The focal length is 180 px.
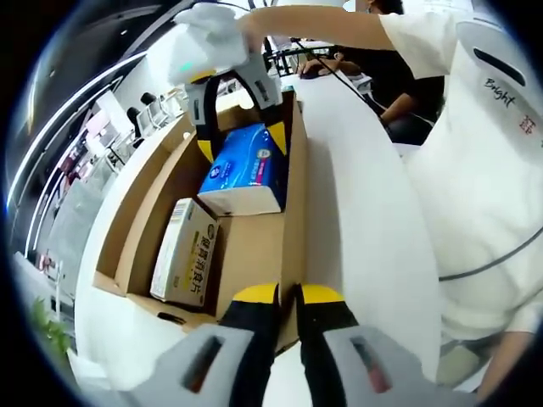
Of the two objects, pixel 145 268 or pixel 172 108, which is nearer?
pixel 145 268

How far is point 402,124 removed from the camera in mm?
555

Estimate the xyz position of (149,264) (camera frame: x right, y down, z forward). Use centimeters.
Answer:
(-14.4, 6.3, 14.6)

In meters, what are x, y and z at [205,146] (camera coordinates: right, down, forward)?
(-0.103, -0.079, 0.211)

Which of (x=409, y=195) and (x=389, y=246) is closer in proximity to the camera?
(x=389, y=246)

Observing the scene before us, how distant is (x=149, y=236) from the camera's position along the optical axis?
0.153 metres

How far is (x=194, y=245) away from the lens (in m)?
0.186

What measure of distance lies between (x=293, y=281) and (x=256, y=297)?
3.8 centimetres

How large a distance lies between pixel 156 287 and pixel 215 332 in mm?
130

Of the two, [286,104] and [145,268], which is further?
[286,104]

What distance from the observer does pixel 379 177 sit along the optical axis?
212 millimetres

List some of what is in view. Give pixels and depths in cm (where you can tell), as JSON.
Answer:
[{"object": "white carton", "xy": [184, 253], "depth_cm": 16.8}, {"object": "tissue pack", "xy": [246, 165], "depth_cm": 19.4}, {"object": "shoe box", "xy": [293, 212]}, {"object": "white bench", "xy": [365, 212], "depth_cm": 19.2}]

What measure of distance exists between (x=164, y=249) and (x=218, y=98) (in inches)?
30.06

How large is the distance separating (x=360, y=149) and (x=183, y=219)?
26.1cm

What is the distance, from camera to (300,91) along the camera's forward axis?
440mm

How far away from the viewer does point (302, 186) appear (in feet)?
0.636

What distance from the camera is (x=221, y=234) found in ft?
0.751

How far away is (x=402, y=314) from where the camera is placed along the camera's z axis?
0.390 feet
